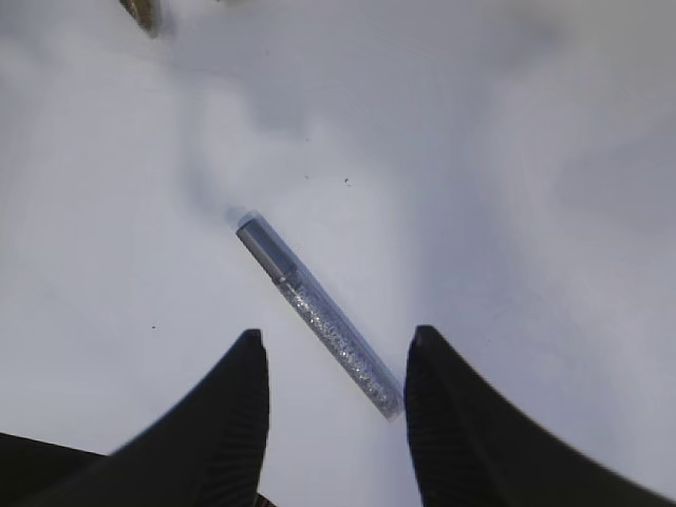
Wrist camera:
What's the depth to the spot at 187,201? A rough figure will do.
248 mm
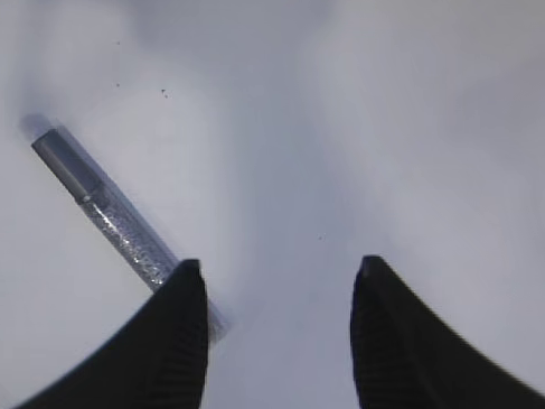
What's the depth to the silver glue stick at 107,207? A rough figure will do.
244 mm
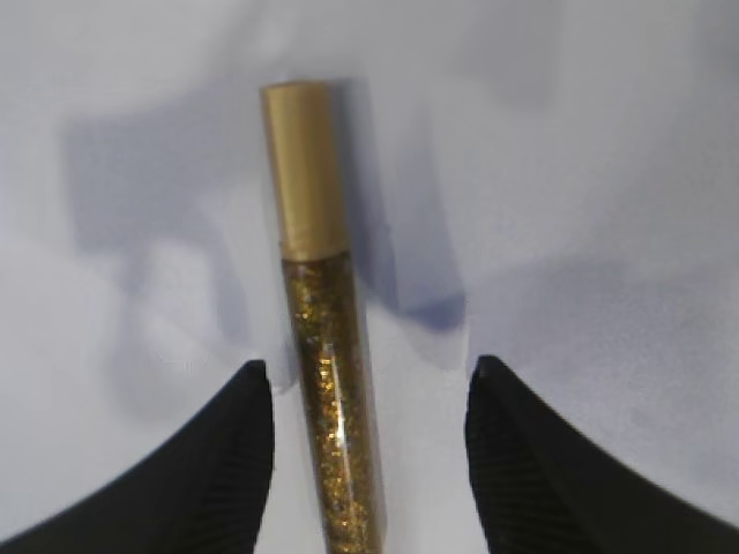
What's the depth to the tube at 321,347? A rough figure will do.
114 mm
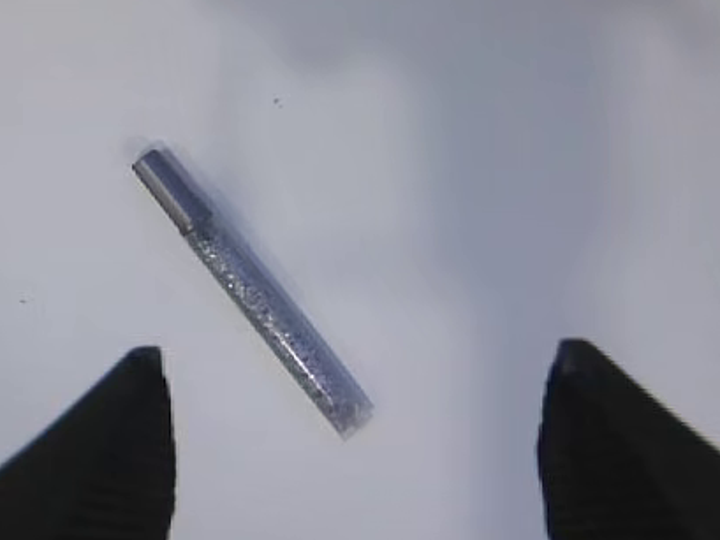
What's the depth to the silver glue stick at 254,292? A rough figure will do.
321 mm
